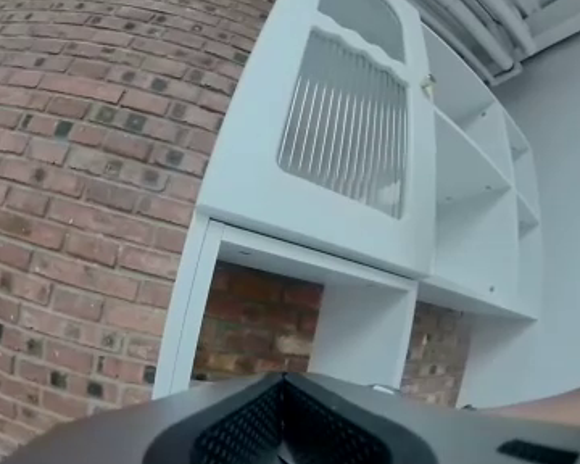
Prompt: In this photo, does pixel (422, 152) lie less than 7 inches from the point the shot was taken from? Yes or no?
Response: No

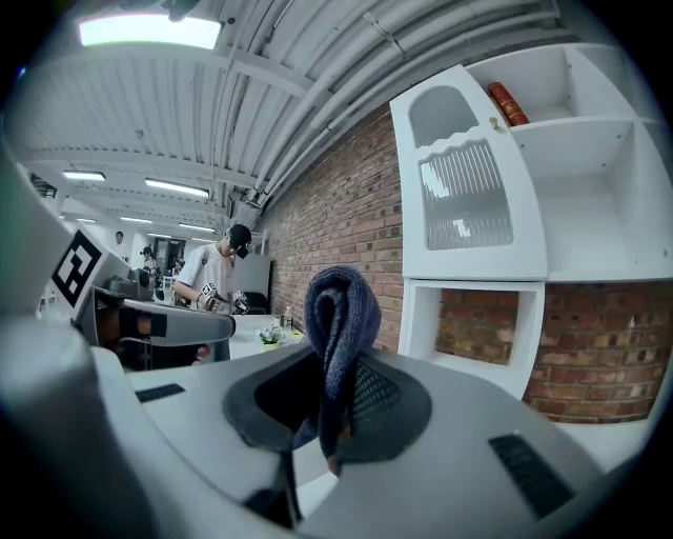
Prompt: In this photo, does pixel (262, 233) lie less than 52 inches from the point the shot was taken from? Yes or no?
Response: No

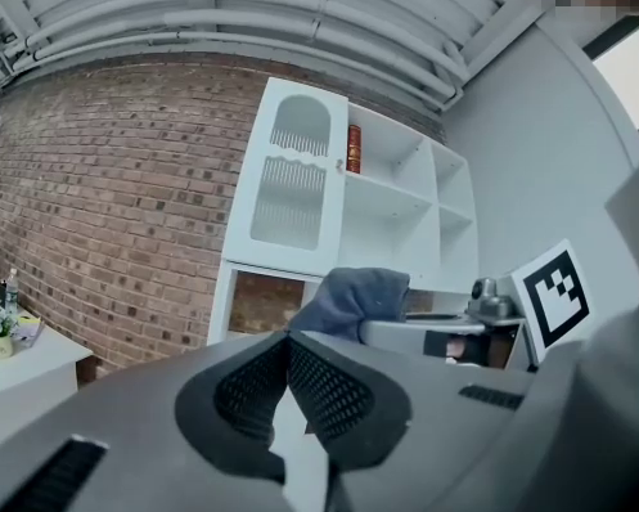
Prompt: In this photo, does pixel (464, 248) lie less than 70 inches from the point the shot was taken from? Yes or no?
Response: Yes

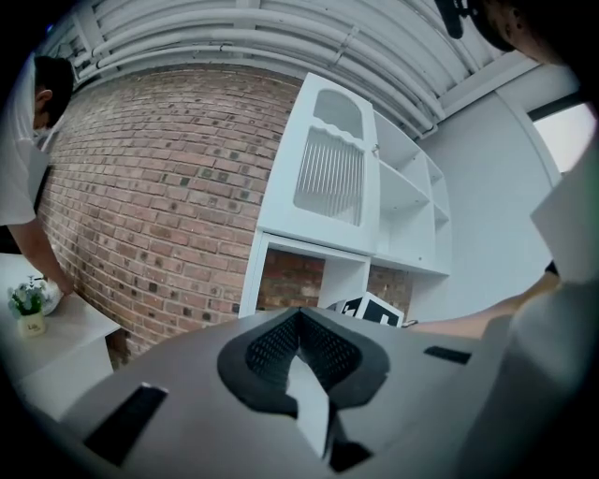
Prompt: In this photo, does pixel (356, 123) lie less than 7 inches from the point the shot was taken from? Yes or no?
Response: No

